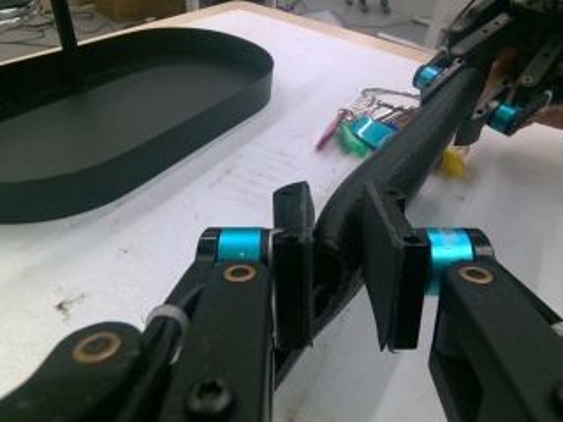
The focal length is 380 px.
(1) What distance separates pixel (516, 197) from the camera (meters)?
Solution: 0.287 m
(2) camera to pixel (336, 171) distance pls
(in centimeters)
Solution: 29.2 cm
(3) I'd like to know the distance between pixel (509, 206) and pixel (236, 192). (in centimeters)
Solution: 20.3 cm
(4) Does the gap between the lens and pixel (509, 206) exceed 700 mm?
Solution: no
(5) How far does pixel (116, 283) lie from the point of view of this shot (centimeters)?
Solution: 20.1 cm
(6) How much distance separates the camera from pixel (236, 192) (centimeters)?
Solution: 26.2 cm
